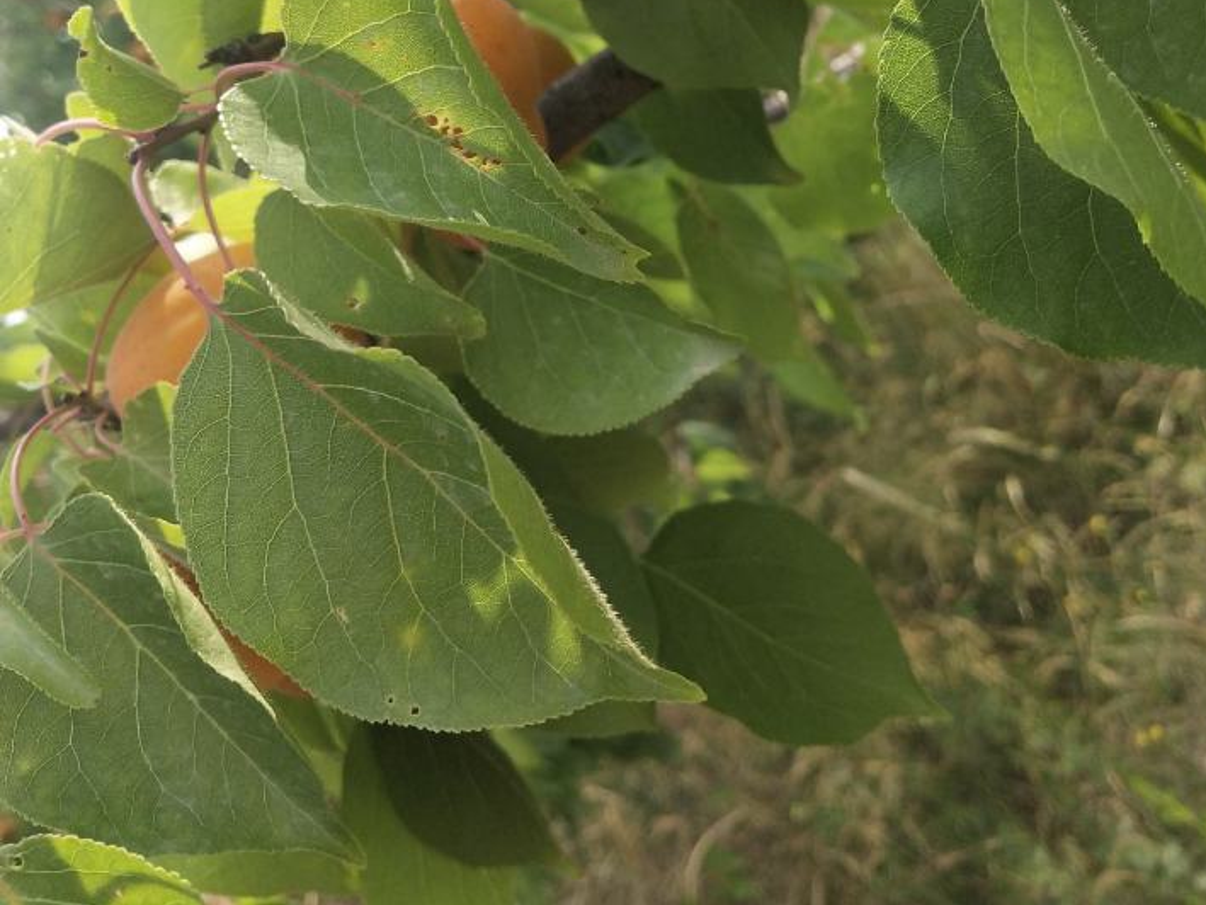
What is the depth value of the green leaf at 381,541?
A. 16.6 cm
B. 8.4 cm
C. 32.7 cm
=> C.
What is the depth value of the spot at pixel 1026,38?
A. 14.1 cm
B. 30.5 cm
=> B.
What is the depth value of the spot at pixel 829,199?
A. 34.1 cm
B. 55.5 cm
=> B.
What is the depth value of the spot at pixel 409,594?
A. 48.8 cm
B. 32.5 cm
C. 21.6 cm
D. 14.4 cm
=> B.
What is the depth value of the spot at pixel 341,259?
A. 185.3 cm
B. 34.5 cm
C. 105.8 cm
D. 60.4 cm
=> B.
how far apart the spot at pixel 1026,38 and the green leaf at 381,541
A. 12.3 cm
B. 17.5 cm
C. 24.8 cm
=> A.
